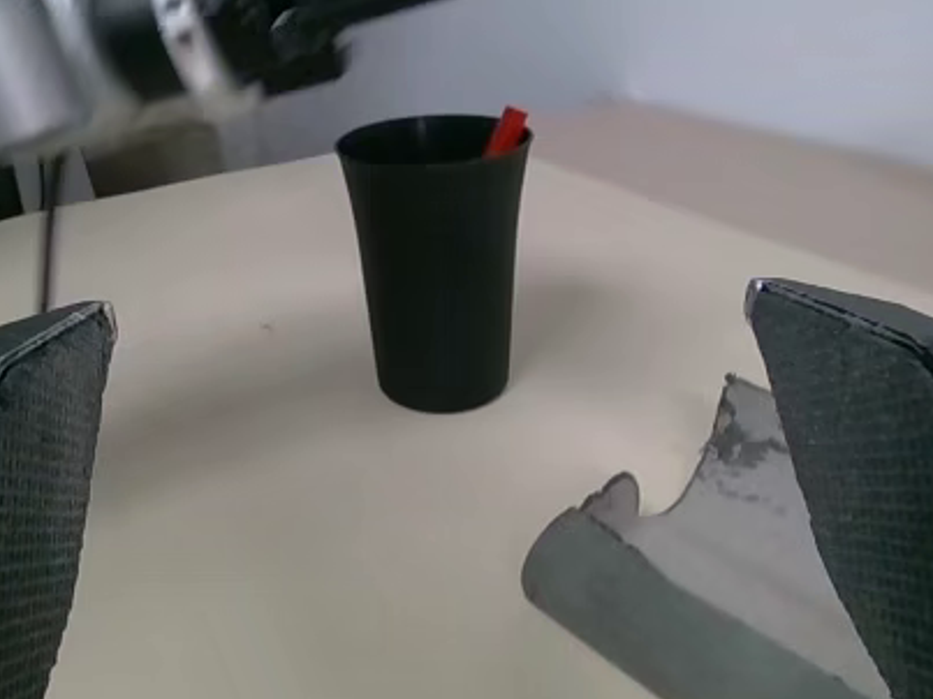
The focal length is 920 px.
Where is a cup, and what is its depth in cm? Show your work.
Location: (452, 332)
Endpoints: (362, 263), (515, 263)
Size in pixels = 515 - 362 = 153 px
Physical size: about 6.6 cm
Distance from the camera = focal length * physical size / size in pixels = 920 * 6.6 / 153 = 39.7 cm
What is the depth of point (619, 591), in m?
0.26
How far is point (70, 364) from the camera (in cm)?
8.7
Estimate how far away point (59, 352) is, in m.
0.08
